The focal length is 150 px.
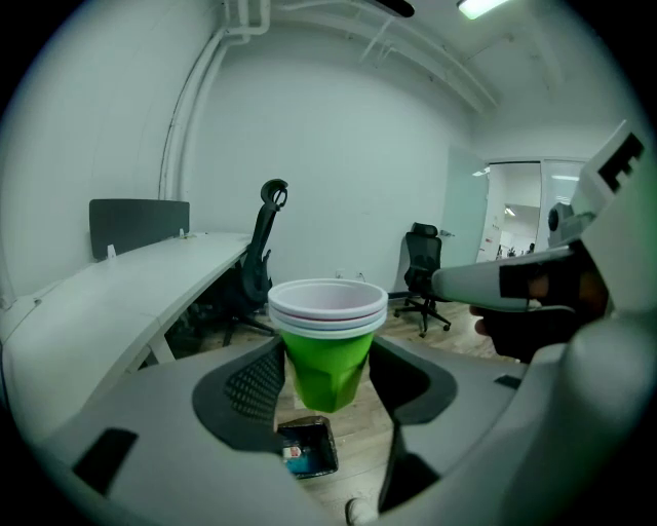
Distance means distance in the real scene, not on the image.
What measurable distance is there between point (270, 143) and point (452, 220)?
2446mm

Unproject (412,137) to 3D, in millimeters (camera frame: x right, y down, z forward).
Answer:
(997, -1480, 1414)

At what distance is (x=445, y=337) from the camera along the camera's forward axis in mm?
1258

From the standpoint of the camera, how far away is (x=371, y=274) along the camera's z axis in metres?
1.82

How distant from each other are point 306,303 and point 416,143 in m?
2.25

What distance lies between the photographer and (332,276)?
5.550 ft

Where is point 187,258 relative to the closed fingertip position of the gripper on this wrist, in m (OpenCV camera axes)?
(-0.563, -0.065, 0.377)

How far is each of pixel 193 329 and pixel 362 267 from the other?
5.787ft

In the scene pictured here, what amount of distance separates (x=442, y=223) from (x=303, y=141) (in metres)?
2.00

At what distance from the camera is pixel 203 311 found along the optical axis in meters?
1.20

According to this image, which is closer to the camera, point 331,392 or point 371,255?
point 331,392

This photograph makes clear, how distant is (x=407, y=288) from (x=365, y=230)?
108.3 cm

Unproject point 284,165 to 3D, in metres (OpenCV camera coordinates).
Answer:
(-0.385, -0.849, 1.223)

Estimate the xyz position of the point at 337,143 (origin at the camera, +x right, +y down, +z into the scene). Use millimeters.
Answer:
(86, -1135, 1276)

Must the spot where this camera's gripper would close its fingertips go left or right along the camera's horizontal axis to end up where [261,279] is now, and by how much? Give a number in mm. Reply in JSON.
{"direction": "left", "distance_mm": 453}

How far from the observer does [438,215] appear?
1.80 meters

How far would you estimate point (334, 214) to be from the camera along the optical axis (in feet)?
4.89

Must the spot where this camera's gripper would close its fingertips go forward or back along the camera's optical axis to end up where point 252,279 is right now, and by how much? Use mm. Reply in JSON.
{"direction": "forward", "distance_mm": 760}

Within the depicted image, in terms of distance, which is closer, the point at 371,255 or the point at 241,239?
the point at 241,239

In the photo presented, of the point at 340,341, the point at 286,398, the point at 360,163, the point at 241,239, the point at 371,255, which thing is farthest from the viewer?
the point at 371,255

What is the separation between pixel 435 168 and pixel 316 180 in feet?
5.19

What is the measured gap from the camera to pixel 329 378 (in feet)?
0.24

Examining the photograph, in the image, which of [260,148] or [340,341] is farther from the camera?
[260,148]

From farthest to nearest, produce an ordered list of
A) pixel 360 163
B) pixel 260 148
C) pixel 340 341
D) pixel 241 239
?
pixel 360 163, pixel 260 148, pixel 241 239, pixel 340 341

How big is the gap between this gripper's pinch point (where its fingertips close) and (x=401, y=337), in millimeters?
1498

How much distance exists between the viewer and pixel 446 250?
6.421 ft

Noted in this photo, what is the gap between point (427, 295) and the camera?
1.33 metres
